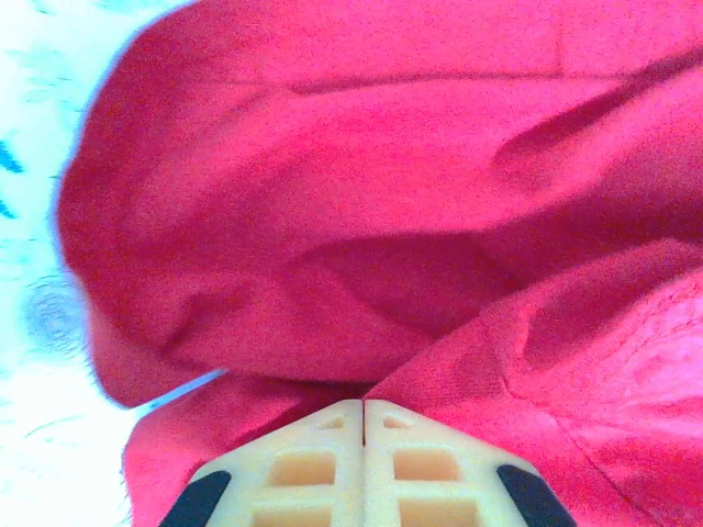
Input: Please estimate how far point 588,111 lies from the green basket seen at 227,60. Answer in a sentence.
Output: This photo doesn't show any green basket.
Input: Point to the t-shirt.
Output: 363,198
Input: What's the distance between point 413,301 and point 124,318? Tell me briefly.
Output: Estimated: 10.1 centimeters.
